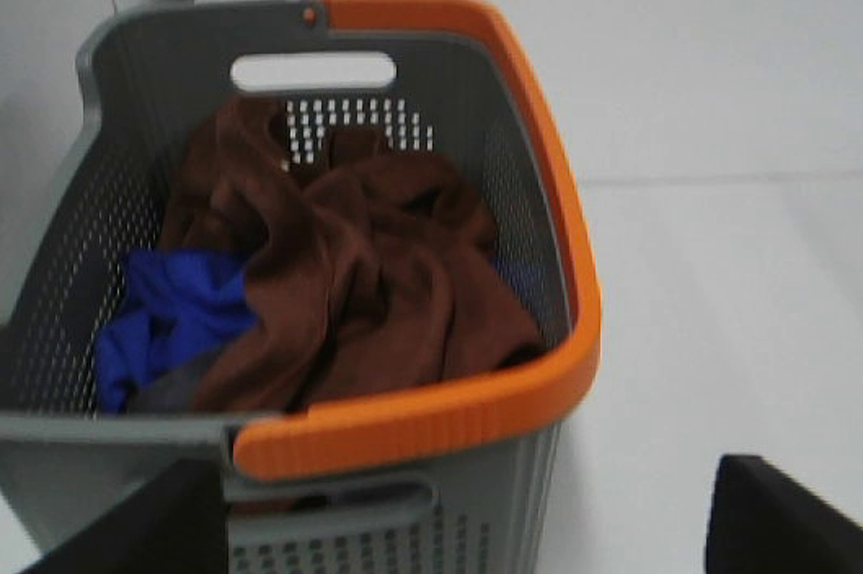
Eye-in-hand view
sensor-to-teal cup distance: Can't see any teal cup
